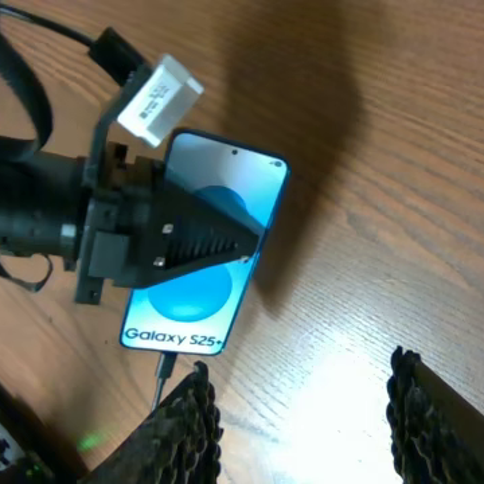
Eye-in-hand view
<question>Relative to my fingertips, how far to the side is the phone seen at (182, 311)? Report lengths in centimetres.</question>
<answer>Left by 7.2 cm.</answer>
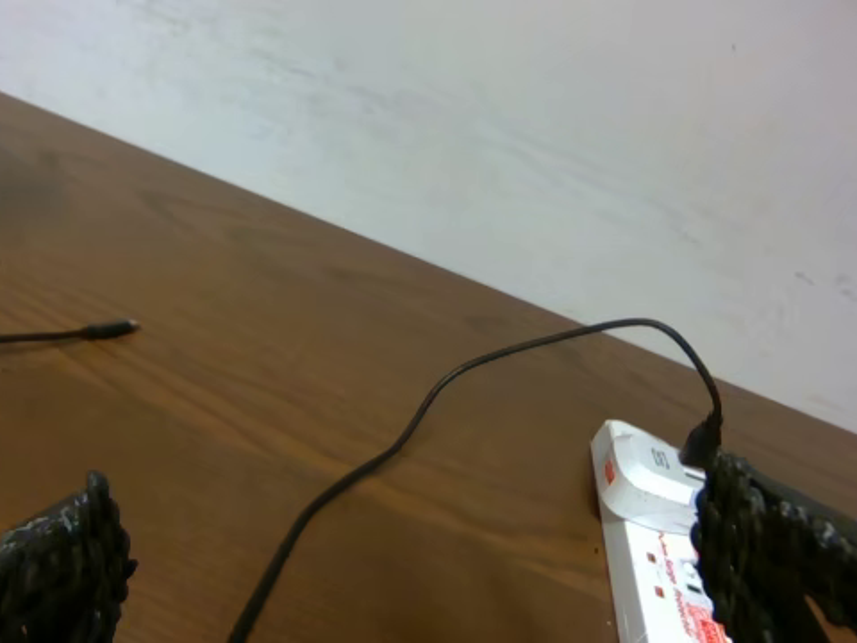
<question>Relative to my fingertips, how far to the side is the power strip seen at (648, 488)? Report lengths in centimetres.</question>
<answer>Right by 14.0 cm.</answer>
